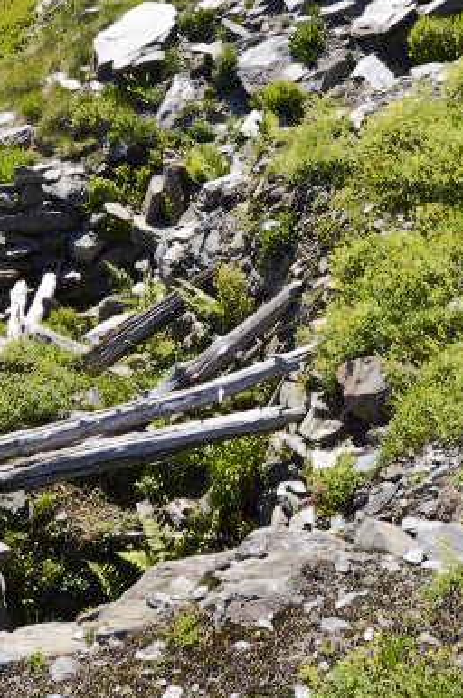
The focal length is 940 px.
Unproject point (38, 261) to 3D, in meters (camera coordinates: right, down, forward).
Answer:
(-3.76, -1.73, 18.51)

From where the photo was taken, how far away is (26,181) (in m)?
18.8

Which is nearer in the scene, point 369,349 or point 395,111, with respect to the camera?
point 369,349

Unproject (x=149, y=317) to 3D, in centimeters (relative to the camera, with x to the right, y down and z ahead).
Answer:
(-134, -53, 1549)

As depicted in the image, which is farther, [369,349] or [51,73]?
[51,73]

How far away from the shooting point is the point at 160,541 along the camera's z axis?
11.7m

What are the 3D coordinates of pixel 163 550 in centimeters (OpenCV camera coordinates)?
(-80, 239, 1160)

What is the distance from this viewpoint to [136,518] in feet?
41.8

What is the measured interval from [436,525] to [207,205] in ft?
30.7

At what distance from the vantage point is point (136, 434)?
1275 cm

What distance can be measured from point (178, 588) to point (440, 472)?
2839 mm

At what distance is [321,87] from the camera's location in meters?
17.4

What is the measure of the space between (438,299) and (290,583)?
176 inches

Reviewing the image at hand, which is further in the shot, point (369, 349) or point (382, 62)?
point (382, 62)

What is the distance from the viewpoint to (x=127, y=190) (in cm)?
1867

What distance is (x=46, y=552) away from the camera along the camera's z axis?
12352 mm

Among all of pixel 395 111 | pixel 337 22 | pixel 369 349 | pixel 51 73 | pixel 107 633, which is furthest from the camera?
pixel 51 73

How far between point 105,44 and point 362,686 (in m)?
18.3

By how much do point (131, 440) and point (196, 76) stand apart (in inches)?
404

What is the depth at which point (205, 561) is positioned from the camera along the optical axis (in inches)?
386

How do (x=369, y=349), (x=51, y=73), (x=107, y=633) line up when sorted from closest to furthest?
(x=107, y=633), (x=369, y=349), (x=51, y=73)

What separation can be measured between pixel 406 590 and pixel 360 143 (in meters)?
8.39

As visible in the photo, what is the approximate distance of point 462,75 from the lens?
15046mm
